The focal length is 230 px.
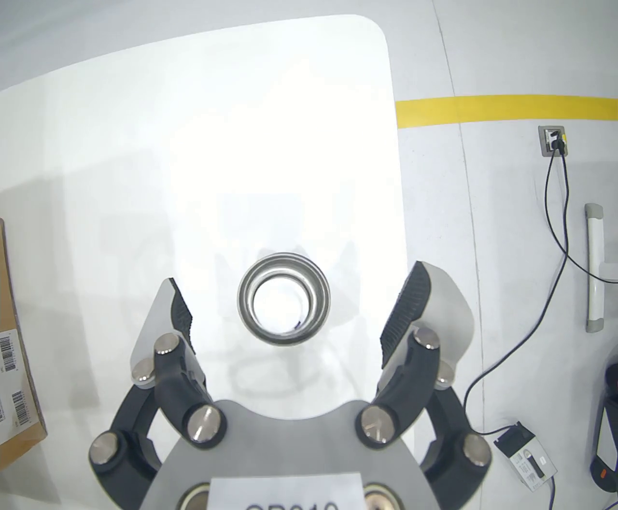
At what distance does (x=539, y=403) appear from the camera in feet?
2.63

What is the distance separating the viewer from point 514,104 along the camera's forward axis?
31.34 inches

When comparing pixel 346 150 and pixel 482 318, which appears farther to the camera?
pixel 482 318

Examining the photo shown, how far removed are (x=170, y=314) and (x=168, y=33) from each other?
4.050 ft

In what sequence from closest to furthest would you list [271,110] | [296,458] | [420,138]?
[296,458] < [271,110] < [420,138]

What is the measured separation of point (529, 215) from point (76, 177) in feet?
3.80

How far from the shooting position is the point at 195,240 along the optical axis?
0.20m

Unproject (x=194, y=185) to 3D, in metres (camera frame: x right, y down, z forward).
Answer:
(-0.097, -0.058, 0.195)

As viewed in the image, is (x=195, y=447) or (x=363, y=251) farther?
(x=363, y=251)

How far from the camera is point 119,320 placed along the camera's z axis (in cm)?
20.1

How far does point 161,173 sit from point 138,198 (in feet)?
0.10

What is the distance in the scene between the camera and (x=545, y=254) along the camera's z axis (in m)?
0.79

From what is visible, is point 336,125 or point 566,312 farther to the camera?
point 566,312

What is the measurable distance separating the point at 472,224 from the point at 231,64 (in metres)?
0.87

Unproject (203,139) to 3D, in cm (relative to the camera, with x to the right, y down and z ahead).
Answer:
(-8.9, -9.7, 19.2)

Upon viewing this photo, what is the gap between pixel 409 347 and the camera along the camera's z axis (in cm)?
7.3

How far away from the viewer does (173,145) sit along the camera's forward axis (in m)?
0.19

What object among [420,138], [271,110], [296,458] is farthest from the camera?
[420,138]

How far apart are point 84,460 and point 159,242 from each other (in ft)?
0.77

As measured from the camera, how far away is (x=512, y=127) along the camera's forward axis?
2.592 feet

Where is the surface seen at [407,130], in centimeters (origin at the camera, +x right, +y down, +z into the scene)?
(33.9, -42.5, 77.9)

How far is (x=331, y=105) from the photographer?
7.48 inches

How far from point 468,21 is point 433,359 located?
1.34 metres
